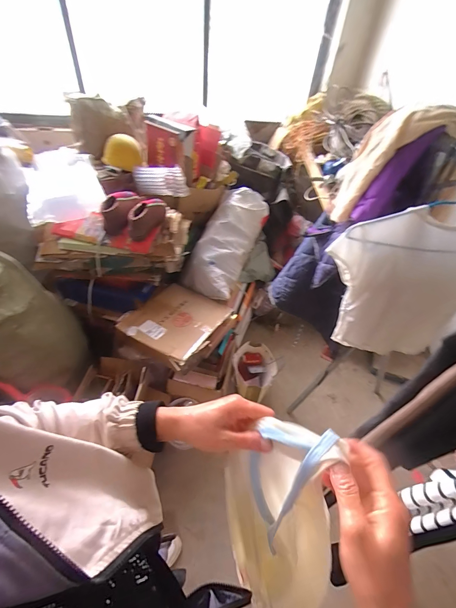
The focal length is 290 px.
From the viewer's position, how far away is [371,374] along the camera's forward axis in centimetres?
178.8

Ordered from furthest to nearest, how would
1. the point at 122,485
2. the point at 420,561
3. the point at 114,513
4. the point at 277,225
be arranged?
the point at 277,225 > the point at 420,561 > the point at 122,485 > the point at 114,513

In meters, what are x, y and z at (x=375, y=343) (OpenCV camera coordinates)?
(0.525, 0.141, 1.021)

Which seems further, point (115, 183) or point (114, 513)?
point (115, 183)

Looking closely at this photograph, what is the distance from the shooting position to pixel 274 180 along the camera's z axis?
1.80 m

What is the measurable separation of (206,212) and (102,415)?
1513 millimetres

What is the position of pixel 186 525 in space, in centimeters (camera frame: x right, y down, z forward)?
(-18.4, 98.1, 126.7)

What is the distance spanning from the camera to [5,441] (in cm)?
24.4

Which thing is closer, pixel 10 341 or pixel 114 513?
pixel 114 513

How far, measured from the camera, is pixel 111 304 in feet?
4.87

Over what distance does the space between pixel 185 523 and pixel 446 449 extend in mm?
1128

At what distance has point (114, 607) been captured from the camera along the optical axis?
23.0cm

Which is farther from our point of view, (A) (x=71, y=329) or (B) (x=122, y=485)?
(A) (x=71, y=329)

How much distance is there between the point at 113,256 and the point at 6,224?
0.48m

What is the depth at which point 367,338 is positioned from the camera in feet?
3.32

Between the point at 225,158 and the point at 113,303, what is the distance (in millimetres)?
1155

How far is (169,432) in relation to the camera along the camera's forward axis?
38.1 cm

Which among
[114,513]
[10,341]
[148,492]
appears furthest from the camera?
[10,341]

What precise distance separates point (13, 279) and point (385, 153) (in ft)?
4.23

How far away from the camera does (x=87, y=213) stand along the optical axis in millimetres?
1327

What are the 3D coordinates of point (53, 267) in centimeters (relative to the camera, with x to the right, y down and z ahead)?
(-81.0, -17.1, 132.6)

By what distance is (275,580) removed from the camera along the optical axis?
402 millimetres

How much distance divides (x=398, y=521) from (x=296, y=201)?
75.53 inches
